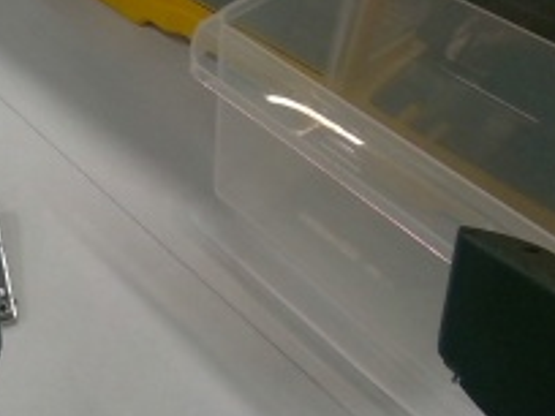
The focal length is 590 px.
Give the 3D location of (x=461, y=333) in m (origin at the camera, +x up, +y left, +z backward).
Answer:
(-0.020, -0.028, -0.098)

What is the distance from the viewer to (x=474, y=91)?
215 millimetres

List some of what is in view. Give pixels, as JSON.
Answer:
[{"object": "drawer", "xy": [458, 161]}]

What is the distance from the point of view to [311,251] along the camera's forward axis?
0.21 meters

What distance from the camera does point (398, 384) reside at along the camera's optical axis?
8.90 inches

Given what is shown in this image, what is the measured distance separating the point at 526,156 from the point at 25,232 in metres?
0.19

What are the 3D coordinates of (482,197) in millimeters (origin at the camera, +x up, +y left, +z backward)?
(2, -43, -139)

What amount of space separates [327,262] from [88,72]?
181mm

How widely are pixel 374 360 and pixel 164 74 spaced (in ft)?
0.60

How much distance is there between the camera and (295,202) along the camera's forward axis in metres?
0.20

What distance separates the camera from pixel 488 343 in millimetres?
92

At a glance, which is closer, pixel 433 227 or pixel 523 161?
pixel 433 227

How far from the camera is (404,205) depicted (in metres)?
0.15

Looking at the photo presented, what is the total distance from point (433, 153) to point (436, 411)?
0.10 m

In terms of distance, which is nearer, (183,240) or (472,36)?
(472,36)

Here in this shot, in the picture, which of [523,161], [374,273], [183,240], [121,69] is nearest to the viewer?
[374,273]

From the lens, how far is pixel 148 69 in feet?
1.04

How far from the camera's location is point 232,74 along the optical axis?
17.4 cm
